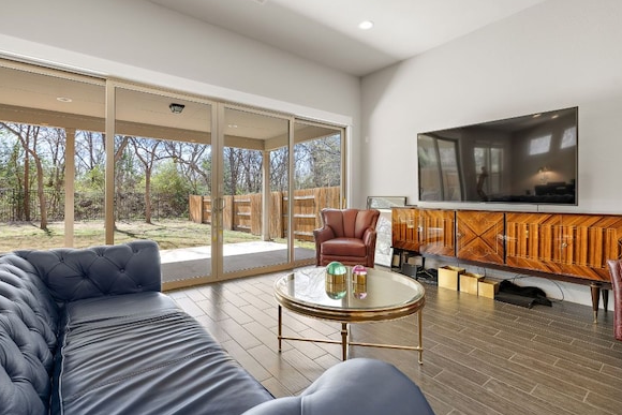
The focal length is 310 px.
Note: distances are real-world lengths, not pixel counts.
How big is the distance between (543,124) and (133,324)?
388 cm

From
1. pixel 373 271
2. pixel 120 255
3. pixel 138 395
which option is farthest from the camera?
pixel 373 271

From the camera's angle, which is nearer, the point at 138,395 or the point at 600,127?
the point at 138,395

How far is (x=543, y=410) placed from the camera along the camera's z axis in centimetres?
164

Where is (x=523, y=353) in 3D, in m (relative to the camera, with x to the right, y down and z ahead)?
(1.48, 1.01, 2.22)

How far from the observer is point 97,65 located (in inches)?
119

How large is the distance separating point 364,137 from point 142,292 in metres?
4.31

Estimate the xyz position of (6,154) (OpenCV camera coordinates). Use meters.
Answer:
(-3.69, -0.64, 3.73)

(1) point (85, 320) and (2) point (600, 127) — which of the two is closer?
(1) point (85, 320)

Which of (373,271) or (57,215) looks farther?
(57,215)

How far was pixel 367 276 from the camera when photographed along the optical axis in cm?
251

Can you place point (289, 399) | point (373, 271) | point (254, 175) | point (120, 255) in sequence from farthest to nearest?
point (254, 175), point (373, 271), point (120, 255), point (289, 399)

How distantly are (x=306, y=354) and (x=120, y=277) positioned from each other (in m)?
1.35

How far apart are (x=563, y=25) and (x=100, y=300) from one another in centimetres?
484

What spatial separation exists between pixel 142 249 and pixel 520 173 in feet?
12.1

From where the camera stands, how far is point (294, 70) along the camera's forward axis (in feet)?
15.0

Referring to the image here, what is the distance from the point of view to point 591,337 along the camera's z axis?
98.7 inches

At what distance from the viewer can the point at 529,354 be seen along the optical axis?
221 centimetres

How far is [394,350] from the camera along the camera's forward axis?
89.2 inches

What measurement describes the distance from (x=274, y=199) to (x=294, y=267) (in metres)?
1.05

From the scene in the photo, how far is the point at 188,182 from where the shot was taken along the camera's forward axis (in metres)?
3.99

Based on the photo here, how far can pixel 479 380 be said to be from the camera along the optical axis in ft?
6.20

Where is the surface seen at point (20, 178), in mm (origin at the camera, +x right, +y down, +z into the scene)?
(-3724, -372, 3953)
